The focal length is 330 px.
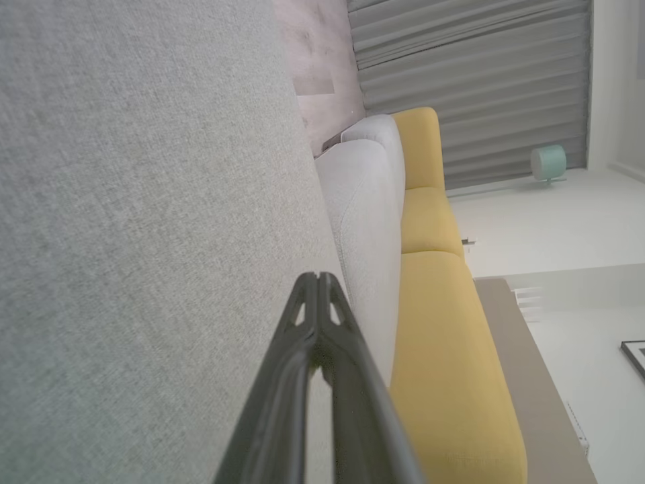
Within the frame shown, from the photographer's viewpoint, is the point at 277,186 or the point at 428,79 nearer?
the point at 277,186

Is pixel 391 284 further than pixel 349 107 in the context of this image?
No

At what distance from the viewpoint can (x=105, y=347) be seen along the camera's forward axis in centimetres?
11.7

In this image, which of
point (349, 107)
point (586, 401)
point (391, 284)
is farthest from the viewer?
point (349, 107)

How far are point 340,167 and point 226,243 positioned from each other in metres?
0.856

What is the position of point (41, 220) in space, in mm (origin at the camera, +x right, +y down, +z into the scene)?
(-91, -7, 103)

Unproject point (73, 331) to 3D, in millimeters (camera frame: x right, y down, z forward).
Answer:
(-85, 31, 107)

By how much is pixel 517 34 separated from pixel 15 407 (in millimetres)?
3925

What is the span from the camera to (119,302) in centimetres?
12.4

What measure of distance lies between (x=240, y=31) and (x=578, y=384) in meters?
1.904

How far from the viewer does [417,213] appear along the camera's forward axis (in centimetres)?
224.3

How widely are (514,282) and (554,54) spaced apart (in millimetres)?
2397

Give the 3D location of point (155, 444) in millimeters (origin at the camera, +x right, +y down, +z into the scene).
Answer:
(-70, 85, 130)

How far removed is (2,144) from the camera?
95mm

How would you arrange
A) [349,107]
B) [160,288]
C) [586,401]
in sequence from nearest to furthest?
1. [160,288]
2. [586,401]
3. [349,107]

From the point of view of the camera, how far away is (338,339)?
0.239ft

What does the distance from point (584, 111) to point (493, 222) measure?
1.603 m

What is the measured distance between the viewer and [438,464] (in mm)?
768

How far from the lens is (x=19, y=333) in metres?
0.094

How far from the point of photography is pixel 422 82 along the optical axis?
3290mm

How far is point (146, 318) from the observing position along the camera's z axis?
0.134 metres

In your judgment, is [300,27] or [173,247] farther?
[300,27]

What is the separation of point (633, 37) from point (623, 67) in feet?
0.765
